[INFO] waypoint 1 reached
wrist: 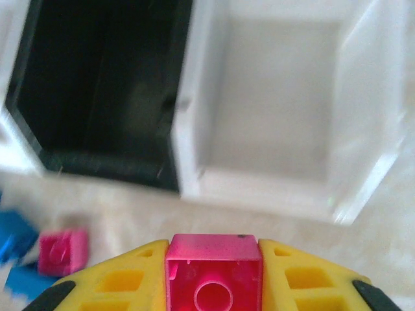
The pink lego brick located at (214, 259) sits 8 cm from the camera.
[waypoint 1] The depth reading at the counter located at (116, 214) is 23 cm.
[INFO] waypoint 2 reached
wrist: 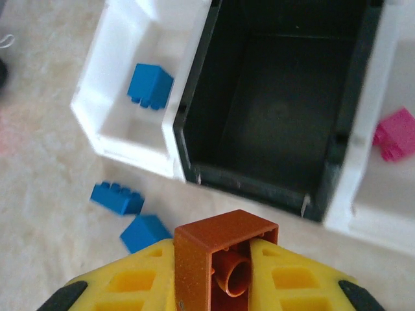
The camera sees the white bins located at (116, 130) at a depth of 29 cm.
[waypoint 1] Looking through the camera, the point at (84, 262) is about 22 cm away.
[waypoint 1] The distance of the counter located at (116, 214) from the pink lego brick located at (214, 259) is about 18 cm.
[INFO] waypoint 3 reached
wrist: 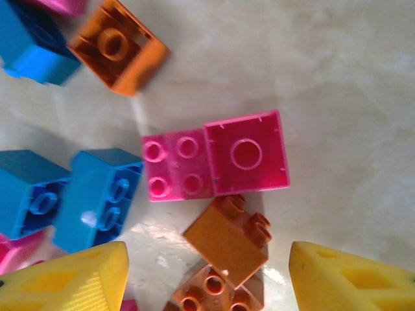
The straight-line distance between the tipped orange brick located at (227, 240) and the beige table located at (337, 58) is 10 cm.
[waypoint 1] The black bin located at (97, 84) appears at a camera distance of 25 cm.
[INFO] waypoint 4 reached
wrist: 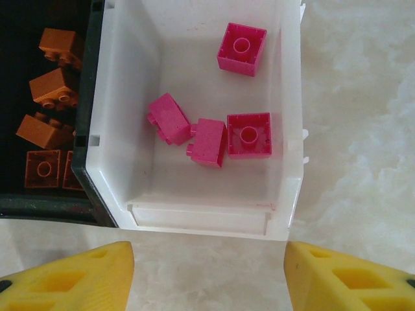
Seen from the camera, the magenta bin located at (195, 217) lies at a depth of 17 cm.
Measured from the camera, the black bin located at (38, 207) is 19 cm away.
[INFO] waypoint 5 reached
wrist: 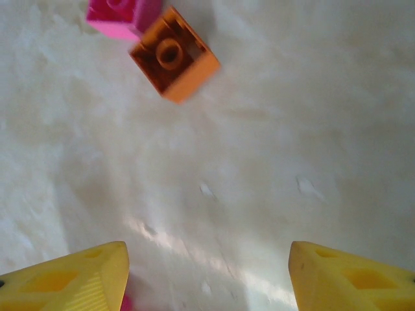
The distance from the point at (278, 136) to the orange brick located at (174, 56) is 7 cm.
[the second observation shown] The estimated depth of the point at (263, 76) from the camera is 25 cm.
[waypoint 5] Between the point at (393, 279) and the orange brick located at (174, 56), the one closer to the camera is the point at (393, 279).
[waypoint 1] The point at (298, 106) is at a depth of 22 cm.
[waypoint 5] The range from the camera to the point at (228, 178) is 14 cm.
